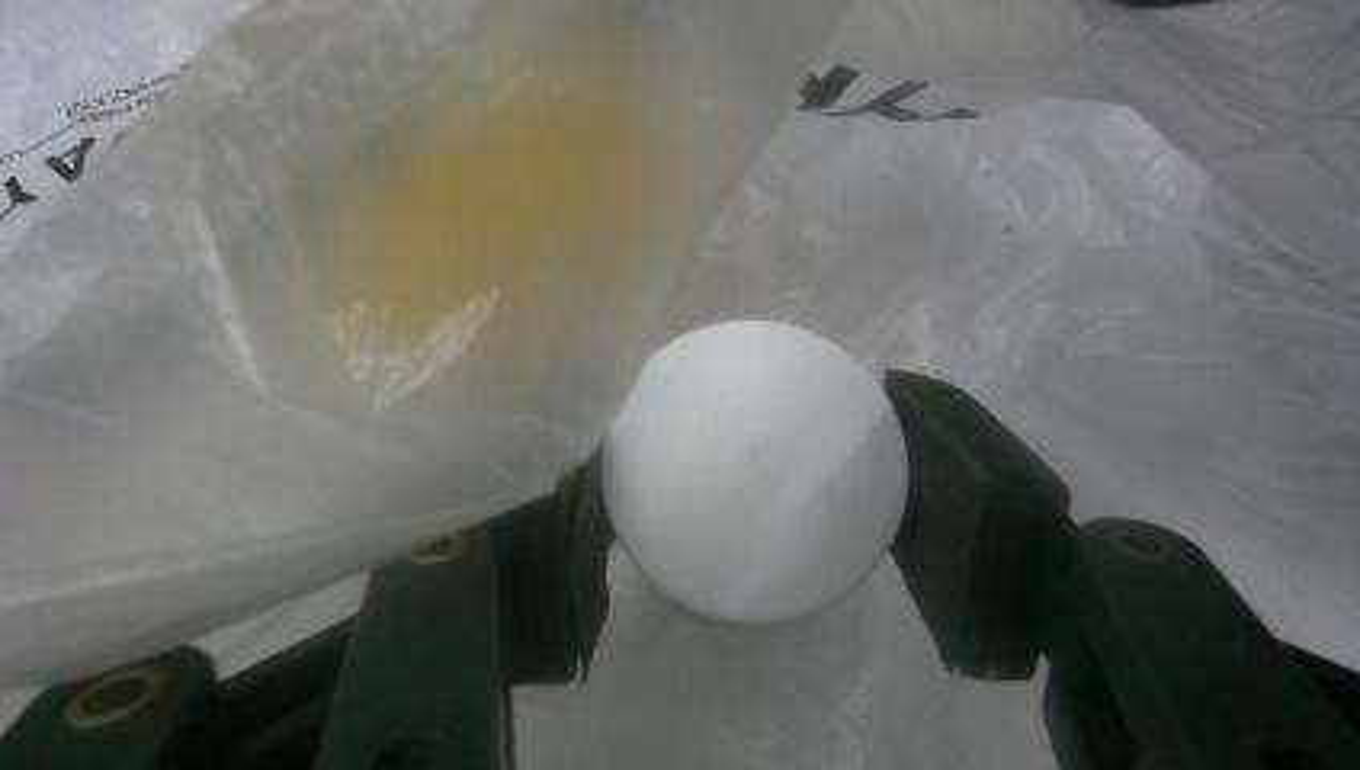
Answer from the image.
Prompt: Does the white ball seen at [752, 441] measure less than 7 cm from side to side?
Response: Yes.

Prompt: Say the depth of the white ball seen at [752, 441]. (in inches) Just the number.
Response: 3.0

